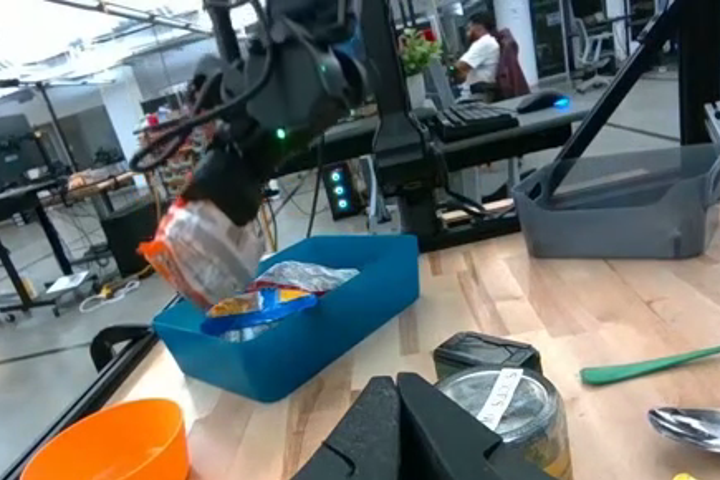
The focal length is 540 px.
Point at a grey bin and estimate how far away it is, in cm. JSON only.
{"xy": [623, 191], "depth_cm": 65.4}
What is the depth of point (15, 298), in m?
4.348
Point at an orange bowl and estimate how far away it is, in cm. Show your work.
Location: (81, 464)
Edges: (32, 460), (186, 452)
Size in the image = sqrt((186 - 32)**2 + (460 - 452)**2) = 154 px
Real size ~ 11.8 cm
Depth = focal length * real size / size in the image = 540 * 11.8 / 154 = 41.4 cm
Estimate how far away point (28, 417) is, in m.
2.653
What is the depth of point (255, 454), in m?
0.414
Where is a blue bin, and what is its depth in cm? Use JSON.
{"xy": [262, 366], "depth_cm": 46.6}
